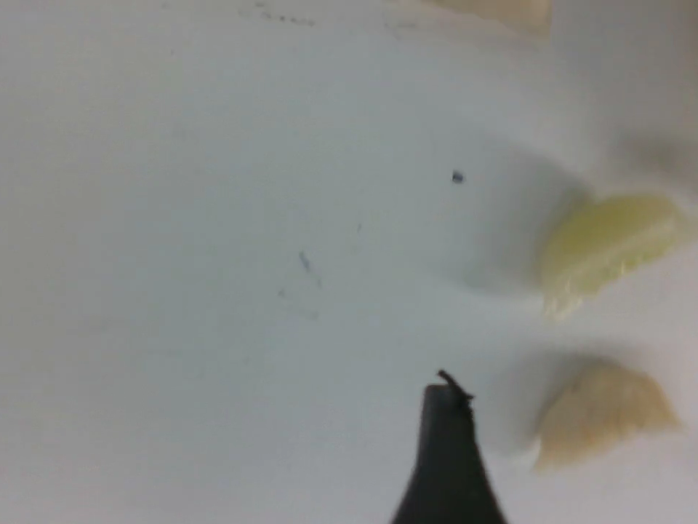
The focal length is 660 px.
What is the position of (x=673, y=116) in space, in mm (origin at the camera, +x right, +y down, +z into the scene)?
(117, -52, 240)

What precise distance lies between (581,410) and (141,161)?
0.18 meters

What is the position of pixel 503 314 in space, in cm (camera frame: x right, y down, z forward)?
(5.6, 1.9, 23.9)

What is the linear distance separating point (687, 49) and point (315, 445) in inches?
7.63

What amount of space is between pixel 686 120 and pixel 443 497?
0.692 feet

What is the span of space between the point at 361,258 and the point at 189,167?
0.07 metres

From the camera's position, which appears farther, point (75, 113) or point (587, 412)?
point (587, 412)

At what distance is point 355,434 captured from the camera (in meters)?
0.23

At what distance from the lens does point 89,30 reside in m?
0.21

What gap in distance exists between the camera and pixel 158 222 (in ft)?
0.72

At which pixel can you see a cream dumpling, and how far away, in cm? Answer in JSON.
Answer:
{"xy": [599, 412], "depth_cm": 24.6}

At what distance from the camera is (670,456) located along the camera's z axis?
0.25 m

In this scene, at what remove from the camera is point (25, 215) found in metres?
0.21

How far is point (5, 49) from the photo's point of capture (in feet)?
0.69

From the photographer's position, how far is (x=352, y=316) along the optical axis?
0.760ft

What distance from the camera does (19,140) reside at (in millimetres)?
213
